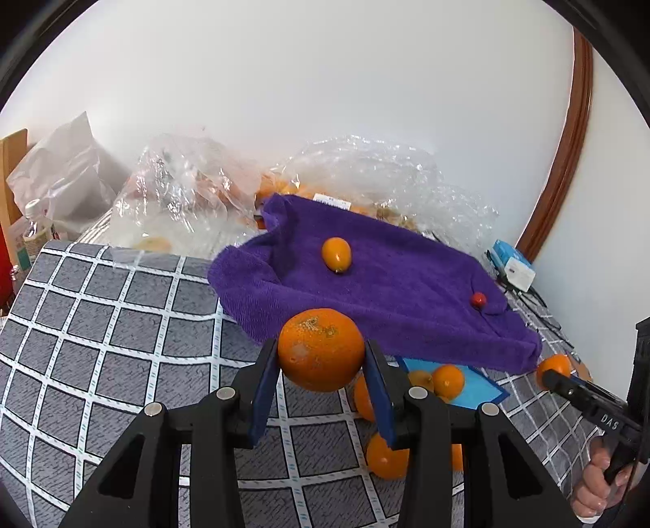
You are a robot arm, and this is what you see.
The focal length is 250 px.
Operator: How much farther from the viewer is the surface at [508, 124] than the purple towel near [406, 293]?
A) 2.6 inches
B) 4.1 inches
Robot: B)
Operator: Camera distance of the small red fruit near [478, 299]?
A) 11.3 inches
B) 19.9 inches
Robot: A)
Operator: From the camera's viewpoint, is the surface at [298, 297] closer in than the small oval orange fruit near [336, 254]?
A) Yes
B) No
Robot: A)
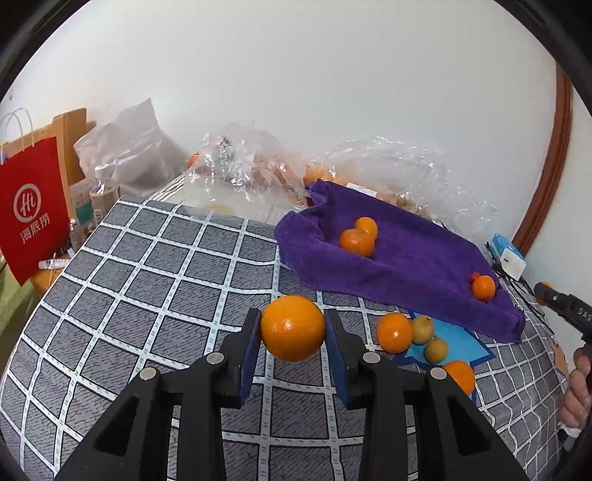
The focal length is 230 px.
Operator: How much farther from the viewer is the surface at [367, 209] than the round orange citrus near [293, 328]?
A) 36.2 inches
B) 15.6 inches
C) 23.8 inches
D) 10.3 inches
Robot: D)
Operator: Camera distance of the grey checked cover near [148, 278]?
A) 27.7 inches
B) 6.6 inches
C) 3.2 inches
D) 13.5 inches
Robot: B)
Operator: From the camera's viewpoint, is the surface at [348, 316] closer in than the surface at [444, 131]?
A) Yes
B) No
Robot: A)
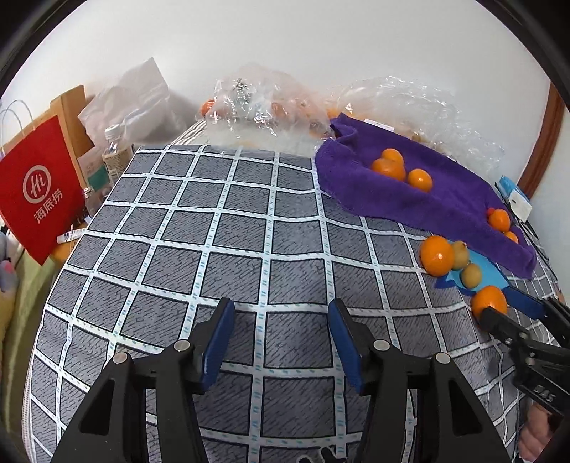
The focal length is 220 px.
Operator: How much farther from the viewer is the surface at [186, 213] than the surface at [364, 400]?
A) 3.0 inches
B) 1.5 inches
C) 1.0 inches
D) 2.1 inches
Robot: A)
Operator: Camera distance of the fruit near [435, 255]?
A) 3.2 inches
B) 5.7 inches
C) 10.3 inches
Robot: B)
Operator: From the camera's viewpoint, is the surface at [315, 268] closer in than the surface at [147, 308]?
A) No
B) Yes
Robot: A)
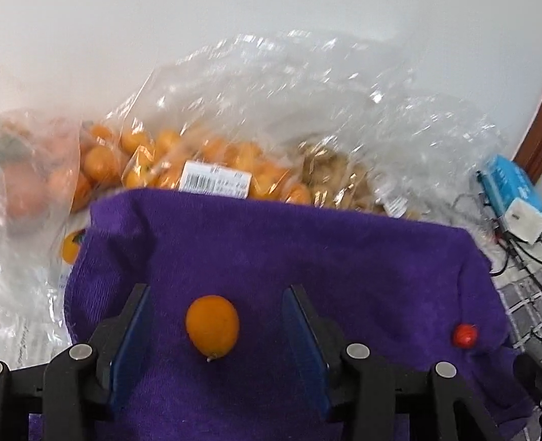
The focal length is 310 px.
Operator: Camera distance of the surface at [40, 312]?
A) 2.9 inches
B) 6.3 inches
Robot: B)
Operator: From the camera's viewpoint, is the rumpled purple terry towel near [275, 256] closer in than the small oval orange kumquat near [213, 325]?
A) No
B) Yes
Robot: A)
